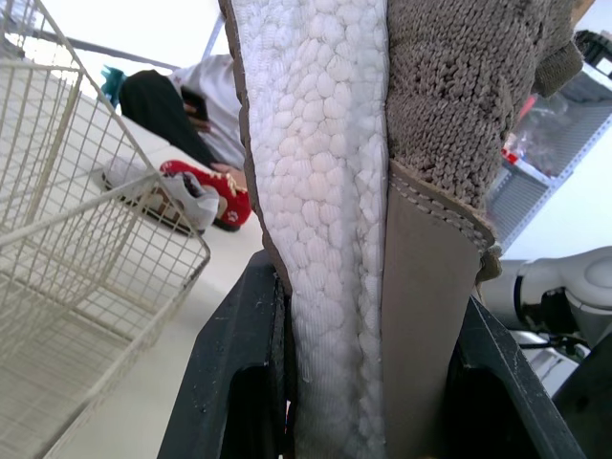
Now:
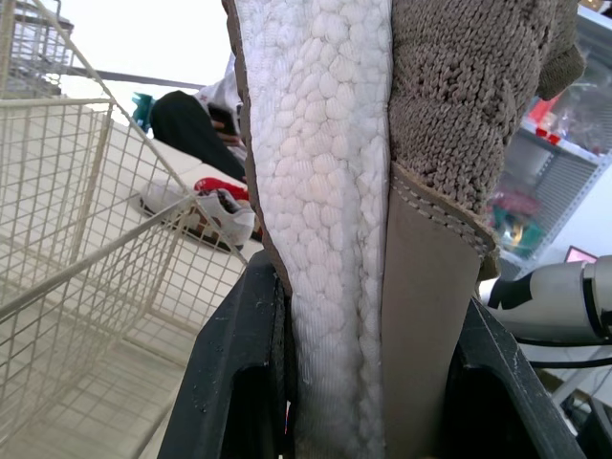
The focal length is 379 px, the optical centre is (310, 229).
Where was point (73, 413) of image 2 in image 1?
[15, 379]
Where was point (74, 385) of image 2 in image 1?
[17, 352]
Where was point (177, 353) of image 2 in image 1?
[127, 327]
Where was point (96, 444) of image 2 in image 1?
[35, 409]
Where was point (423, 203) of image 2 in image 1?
moved
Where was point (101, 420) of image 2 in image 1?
[43, 386]
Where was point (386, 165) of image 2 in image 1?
moved
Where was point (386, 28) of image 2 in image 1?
moved
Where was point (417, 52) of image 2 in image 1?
moved
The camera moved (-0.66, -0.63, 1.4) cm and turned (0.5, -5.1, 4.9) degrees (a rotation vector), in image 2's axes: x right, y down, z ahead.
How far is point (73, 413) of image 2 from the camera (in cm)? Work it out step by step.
Same point in image 1: (15, 379)
Lens distortion: too large to triangulate
Depth ~ 25.0 cm
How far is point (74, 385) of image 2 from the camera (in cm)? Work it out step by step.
Same point in image 1: (17, 352)
Lens distortion: too large to triangulate
Depth ~ 26.5 cm
